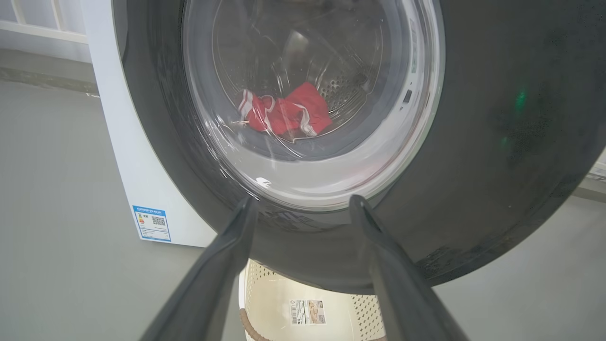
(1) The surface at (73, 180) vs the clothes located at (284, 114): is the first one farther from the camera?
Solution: Yes.
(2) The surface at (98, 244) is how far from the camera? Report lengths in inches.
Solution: 20.9 inches.
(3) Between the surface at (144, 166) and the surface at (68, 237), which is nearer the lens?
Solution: The surface at (144, 166).
